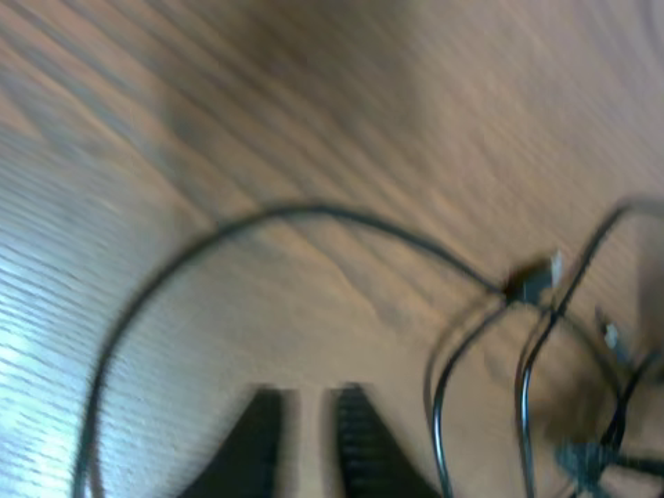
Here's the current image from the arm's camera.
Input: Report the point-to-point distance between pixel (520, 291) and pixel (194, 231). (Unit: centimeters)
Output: 18.8 centimetres.
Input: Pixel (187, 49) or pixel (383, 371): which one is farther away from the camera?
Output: Pixel (383, 371).
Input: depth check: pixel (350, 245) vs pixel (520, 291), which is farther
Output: Pixel (520, 291).
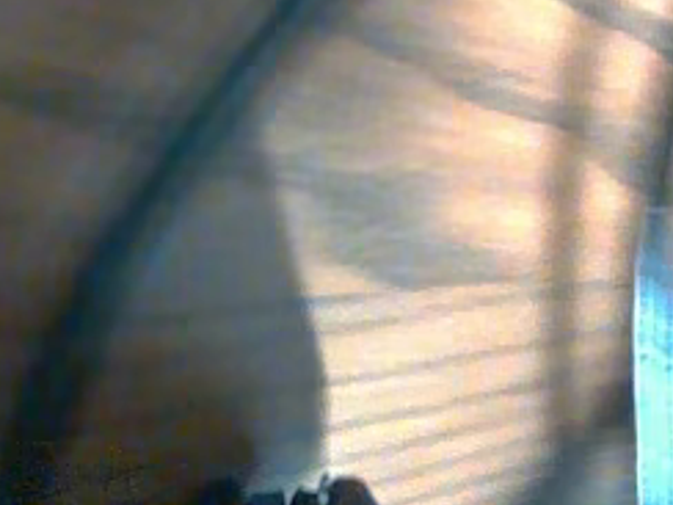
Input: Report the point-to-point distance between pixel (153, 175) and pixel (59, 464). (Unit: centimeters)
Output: 2.8 centimetres.
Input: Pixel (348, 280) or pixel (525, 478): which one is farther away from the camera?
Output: Pixel (525, 478).
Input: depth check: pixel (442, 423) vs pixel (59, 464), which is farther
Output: Pixel (442, 423).
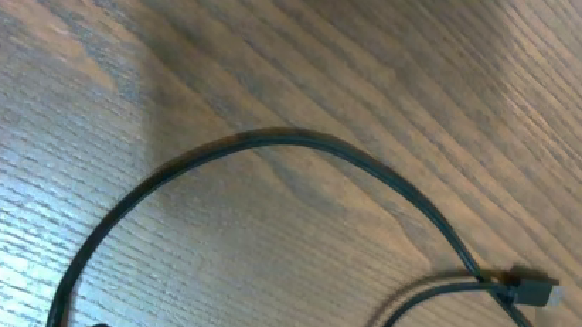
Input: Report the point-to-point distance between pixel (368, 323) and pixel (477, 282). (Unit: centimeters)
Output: 6.3 centimetres.
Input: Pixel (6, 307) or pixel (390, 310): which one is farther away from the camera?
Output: Pixel (390, 310).
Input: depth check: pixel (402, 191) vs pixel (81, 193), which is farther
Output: Pixel (402, 191).
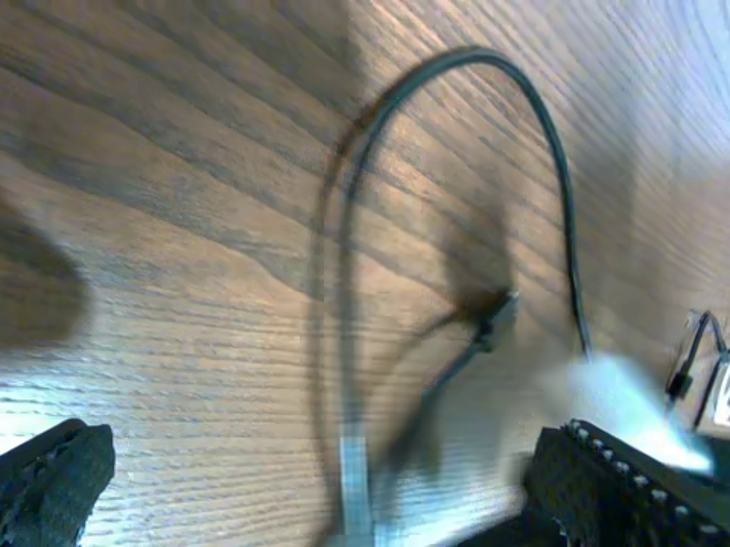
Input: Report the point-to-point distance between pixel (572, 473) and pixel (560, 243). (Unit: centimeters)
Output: 18.1 centimetres.
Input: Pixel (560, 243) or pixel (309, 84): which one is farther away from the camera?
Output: Pixel (560, 243).
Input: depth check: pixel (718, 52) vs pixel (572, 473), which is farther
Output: Pixel (718, 52).
